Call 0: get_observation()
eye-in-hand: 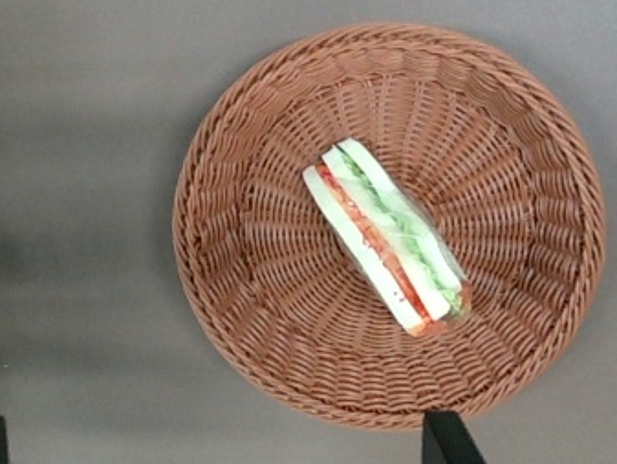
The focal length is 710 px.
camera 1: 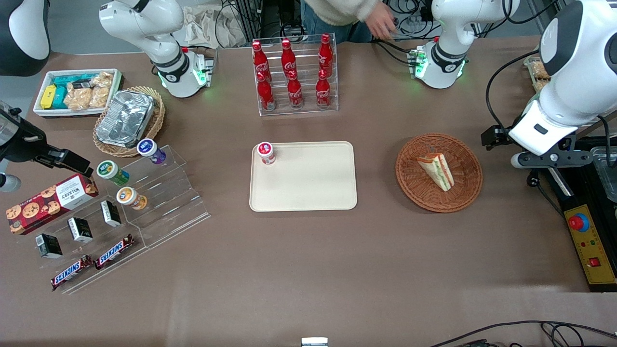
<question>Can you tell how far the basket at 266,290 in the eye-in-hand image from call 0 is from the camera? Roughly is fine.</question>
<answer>Approximately 55 centimeters</answer>
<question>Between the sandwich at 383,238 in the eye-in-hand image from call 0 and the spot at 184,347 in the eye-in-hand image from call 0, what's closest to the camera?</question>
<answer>The sandwich at 383,238 in the eye-in-hand image from call 0</answer>
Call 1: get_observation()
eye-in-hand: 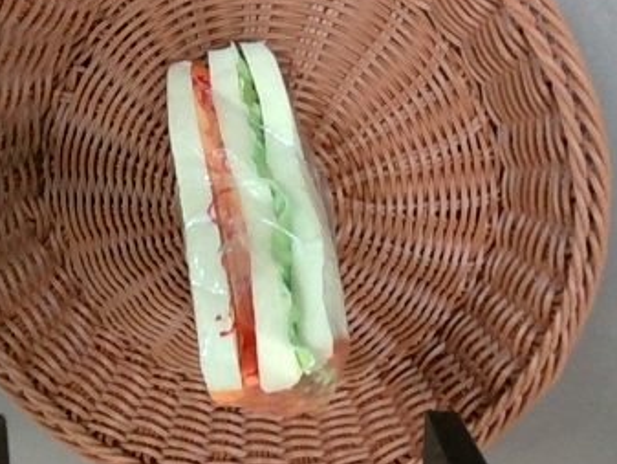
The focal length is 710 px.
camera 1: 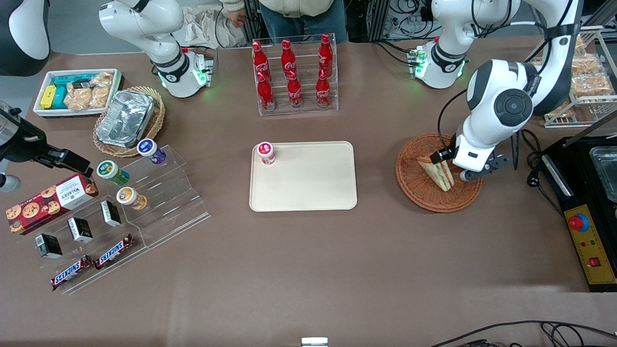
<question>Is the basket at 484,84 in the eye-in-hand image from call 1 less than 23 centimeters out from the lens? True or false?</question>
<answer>False</answer>
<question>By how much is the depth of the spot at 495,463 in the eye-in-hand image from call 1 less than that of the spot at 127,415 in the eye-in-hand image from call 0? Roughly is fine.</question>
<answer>24 centimeters</answer>
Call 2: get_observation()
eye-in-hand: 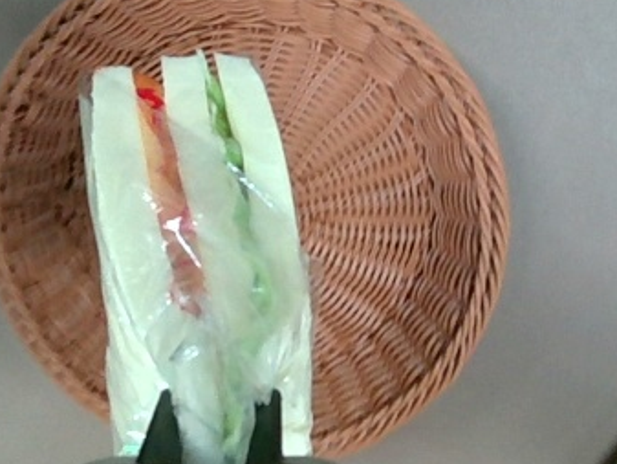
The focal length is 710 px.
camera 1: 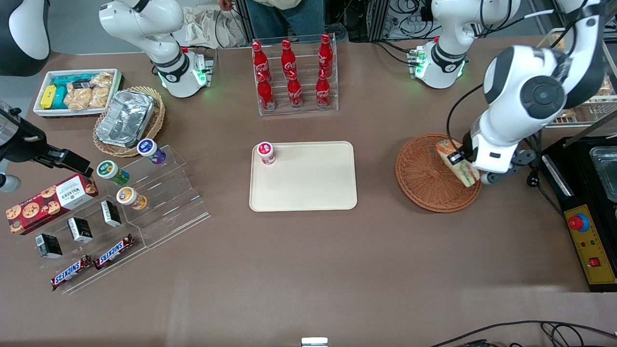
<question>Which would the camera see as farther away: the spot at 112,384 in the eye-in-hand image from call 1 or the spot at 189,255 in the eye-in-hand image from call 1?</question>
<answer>The spot at 112,384 in the eye-in-hand image from call 1</answer>
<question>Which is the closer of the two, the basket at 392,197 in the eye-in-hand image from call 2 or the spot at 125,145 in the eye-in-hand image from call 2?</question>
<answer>The spot at 125,145 in the eye-in-hand image from call 2</answer>
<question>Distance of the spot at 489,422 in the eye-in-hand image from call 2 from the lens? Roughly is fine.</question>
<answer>Approximately 47 centimeters</answer>
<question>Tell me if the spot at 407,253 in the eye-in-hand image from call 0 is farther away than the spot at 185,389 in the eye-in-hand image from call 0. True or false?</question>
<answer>False</answer>
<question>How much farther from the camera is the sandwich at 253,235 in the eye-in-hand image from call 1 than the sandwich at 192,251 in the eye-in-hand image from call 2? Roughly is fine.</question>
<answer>10 centimeters</answer>
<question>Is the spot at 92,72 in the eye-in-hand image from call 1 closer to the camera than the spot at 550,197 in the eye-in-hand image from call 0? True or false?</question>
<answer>True</answer>
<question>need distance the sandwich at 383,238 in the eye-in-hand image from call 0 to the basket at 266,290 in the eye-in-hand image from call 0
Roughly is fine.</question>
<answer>Approximately 14 centimeters</answer>
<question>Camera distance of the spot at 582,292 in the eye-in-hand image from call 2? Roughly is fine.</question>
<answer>Approximately 43 centimeters</answer>
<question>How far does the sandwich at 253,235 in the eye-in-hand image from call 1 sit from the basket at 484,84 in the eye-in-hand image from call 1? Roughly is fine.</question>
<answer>Approximately 13 centimeters</answer>
